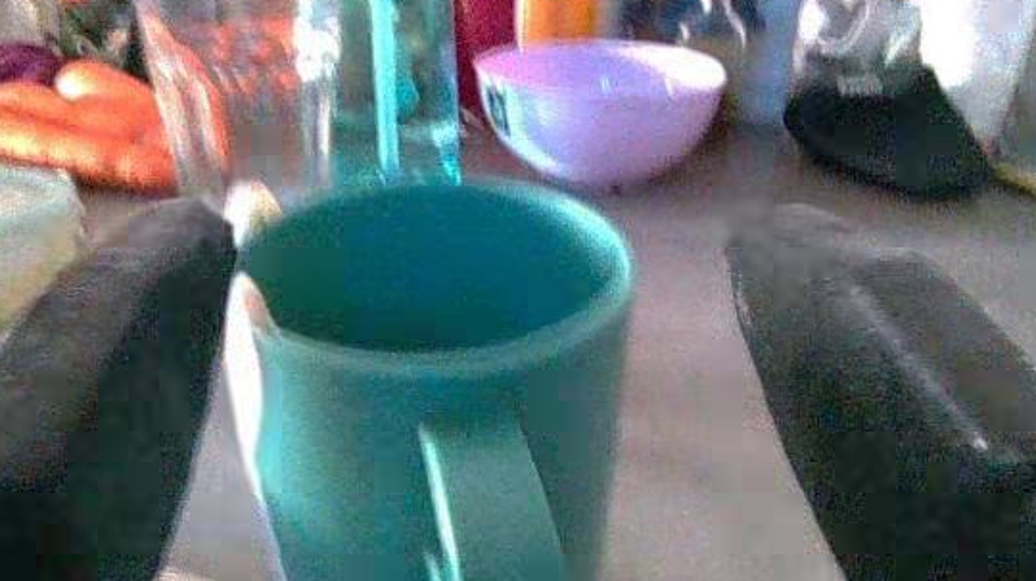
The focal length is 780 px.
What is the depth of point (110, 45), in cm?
60.1
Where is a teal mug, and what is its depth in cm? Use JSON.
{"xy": [424, 476], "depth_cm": 12.7}
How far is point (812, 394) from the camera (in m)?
0.07
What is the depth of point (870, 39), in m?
0.46
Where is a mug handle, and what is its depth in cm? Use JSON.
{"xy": [497, 572], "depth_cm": 10.9}
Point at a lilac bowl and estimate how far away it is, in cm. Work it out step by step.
Position in the image: (601, 112)
Edges: (488, 113), (714, 113)
Size in the image = 714 - 488 = 226 px
Real size ~ 12.2 cm
Distance = focal length * real size / size in the image = 780 * 12.2 / 226 = 42.1 cm
